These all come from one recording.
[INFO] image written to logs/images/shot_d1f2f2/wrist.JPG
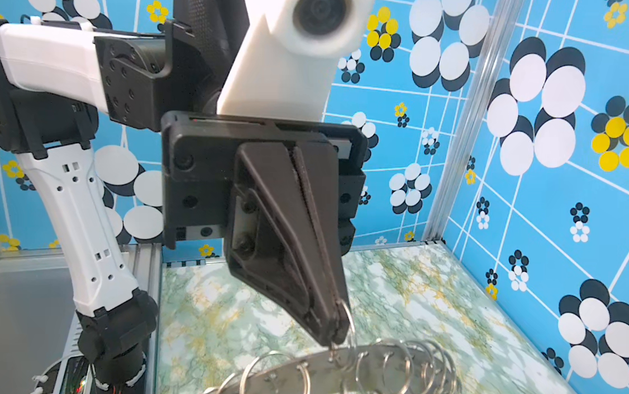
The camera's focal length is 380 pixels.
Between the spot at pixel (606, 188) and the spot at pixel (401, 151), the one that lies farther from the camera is the spot at pixel (401, 151).
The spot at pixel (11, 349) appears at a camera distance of 58.7 centimeters.
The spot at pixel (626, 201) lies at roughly 58.8 centimeters from the camera.
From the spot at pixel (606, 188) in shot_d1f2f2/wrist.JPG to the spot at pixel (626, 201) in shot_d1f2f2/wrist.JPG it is 3.9 centimeters.
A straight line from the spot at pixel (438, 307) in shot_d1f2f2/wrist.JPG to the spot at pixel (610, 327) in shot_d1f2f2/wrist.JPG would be 29.9 centimeters long.
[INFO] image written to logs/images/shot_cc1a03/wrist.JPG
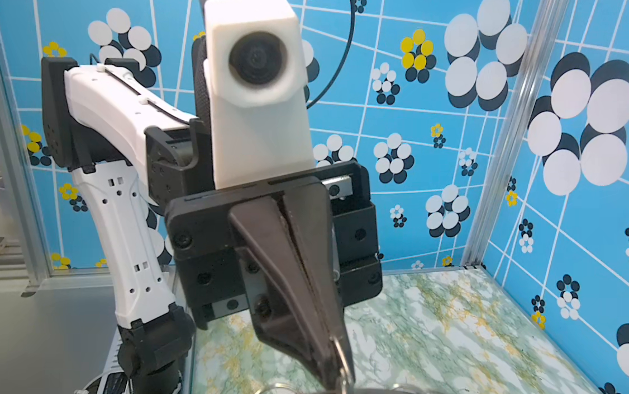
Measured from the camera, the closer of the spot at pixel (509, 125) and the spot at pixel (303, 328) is the spot at pixel (303, 328).
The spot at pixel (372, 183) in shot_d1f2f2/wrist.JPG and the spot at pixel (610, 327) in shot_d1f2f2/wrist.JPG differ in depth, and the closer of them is the spot at pixel (610, 327) in shot_d1f2f2/wrist.JPG.
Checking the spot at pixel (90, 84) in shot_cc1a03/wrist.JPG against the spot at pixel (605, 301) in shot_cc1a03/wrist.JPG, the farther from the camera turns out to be the spot at pixel (605, 301) in shot_cc1a03/wrist.JPG.
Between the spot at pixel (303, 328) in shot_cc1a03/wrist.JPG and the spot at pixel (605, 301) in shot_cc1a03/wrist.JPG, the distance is 74.4 centimeters.
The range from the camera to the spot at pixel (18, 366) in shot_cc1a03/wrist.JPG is 57.2 centimeters.
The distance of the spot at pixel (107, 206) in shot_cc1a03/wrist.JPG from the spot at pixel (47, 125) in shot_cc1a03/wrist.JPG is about 10.0 centimeters.
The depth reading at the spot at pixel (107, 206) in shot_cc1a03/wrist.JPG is 46.4 centimeters.
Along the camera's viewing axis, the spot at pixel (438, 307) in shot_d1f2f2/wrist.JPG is 76.9 centimeters out.
